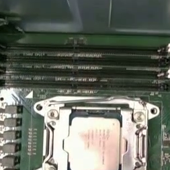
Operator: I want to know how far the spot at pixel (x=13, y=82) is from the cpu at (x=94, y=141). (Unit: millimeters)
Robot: 83 millimetres
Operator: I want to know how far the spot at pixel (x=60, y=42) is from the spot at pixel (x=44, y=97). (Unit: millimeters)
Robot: 49 millimetres
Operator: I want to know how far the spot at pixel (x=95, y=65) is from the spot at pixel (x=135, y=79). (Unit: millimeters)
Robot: 35 millimetres
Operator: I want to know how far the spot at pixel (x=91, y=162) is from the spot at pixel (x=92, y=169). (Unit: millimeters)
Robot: 5 millimetres
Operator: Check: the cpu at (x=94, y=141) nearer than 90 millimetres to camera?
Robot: No
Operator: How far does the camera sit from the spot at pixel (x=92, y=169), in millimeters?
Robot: 208 millimetres
